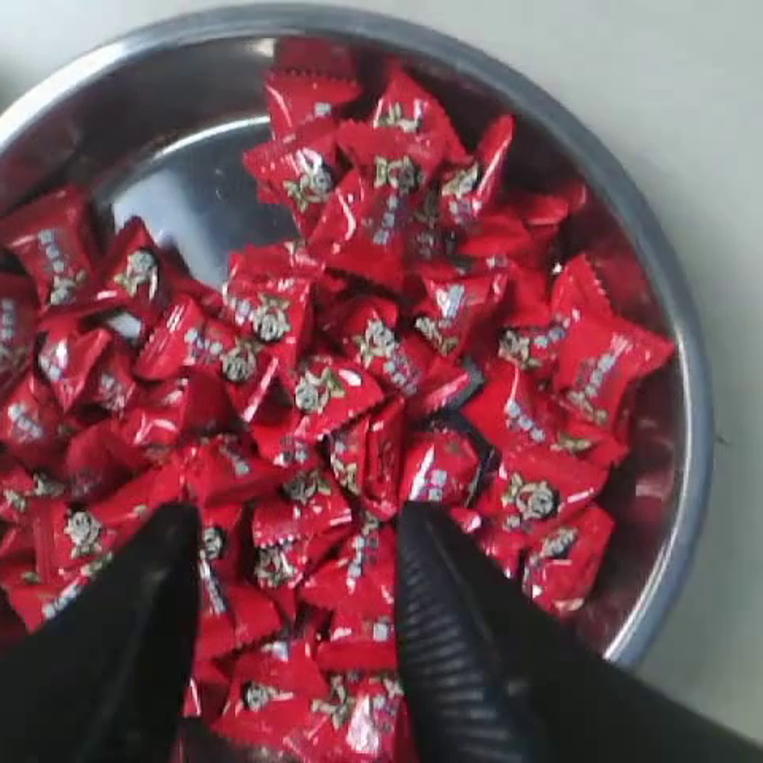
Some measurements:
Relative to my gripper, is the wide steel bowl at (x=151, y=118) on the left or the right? Left, I think.
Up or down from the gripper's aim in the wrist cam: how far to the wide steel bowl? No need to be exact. Go 5 cm up.
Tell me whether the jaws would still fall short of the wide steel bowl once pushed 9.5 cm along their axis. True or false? true
